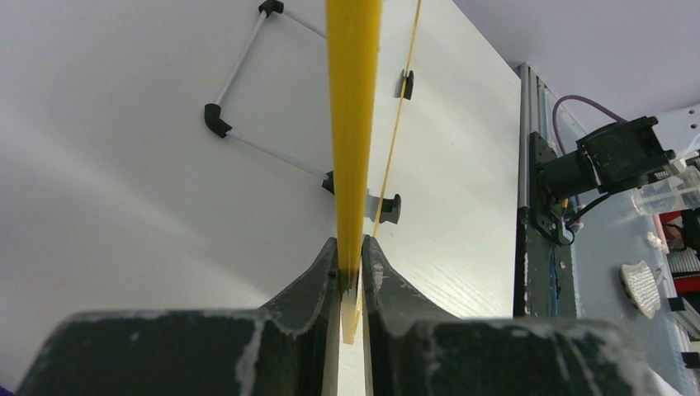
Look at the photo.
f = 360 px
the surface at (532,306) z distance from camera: 41.6 cm
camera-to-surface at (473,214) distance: 41.3 cm
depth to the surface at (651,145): 43.3 cm
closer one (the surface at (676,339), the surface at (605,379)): The surface at (605,379)
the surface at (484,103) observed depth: 53.3 cm
